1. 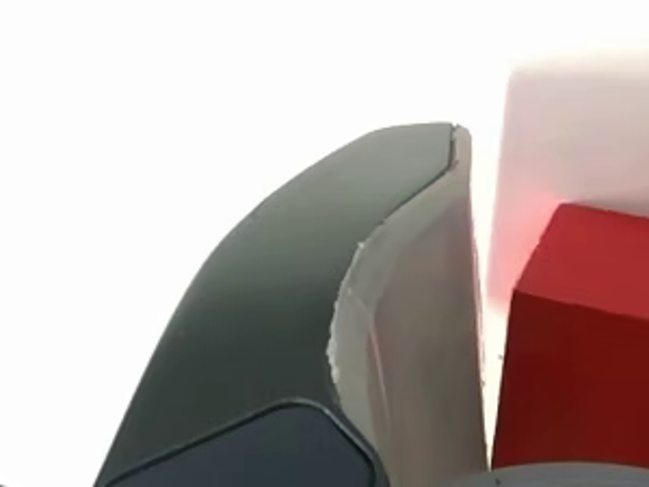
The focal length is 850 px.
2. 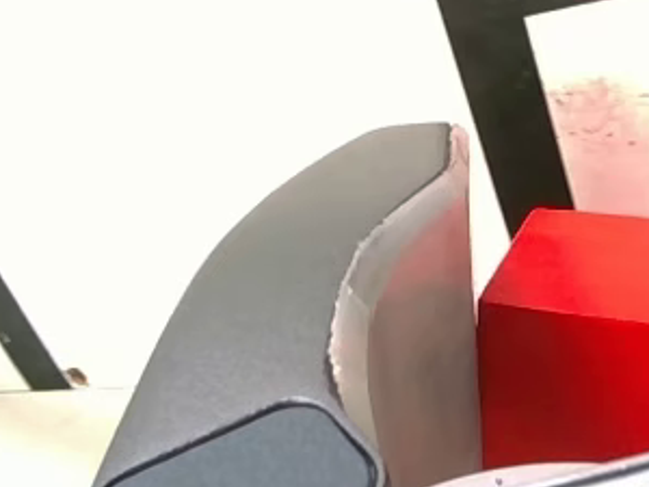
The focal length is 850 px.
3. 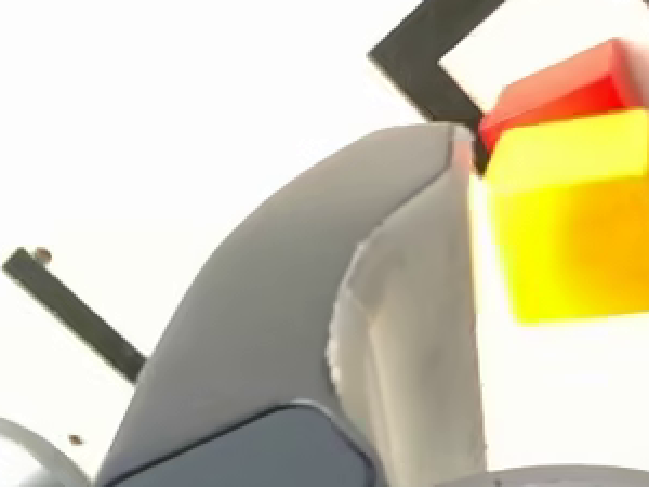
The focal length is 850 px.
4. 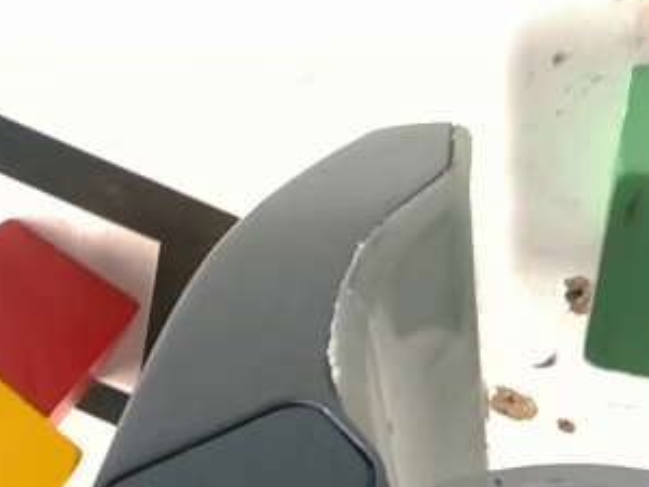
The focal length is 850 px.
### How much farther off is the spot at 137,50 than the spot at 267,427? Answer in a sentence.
In this image, the spot at 137,50 is behind the spot at 267,427 by roughly 11.3 cm.

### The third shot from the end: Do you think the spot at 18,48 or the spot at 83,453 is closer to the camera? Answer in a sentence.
From the camera's viewpoint, the closer of the spot at 18,48 and the spot at 83,453 is the spot at 18,48.

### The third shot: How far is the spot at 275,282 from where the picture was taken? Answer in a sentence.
The distance from the camera to the spot at 275,282 is 8.7 cm.

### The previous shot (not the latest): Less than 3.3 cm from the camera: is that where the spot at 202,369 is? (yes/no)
no

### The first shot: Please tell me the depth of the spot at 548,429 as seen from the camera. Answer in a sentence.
Seen from the camera, the spot at 548,429 lies at a depth of 13.0 cm.

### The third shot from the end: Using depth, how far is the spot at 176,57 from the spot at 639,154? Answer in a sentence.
A string stretched from the spot at 176,57 to the spot at 639,154 would measure 11.4 cm.

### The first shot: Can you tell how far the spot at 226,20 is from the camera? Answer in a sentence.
The z-distance from the camera to the spot at 226,20 is 18.0 cm.

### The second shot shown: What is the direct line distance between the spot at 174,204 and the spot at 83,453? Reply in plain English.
Straight-line distance, the spot at 174,204 to the spot at 83,453: 12.9 cm.

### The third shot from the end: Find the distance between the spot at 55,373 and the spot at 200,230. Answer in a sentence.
The estimated distance from the spot at 200,230 to the spot at 55,373 is 9.7 cm.

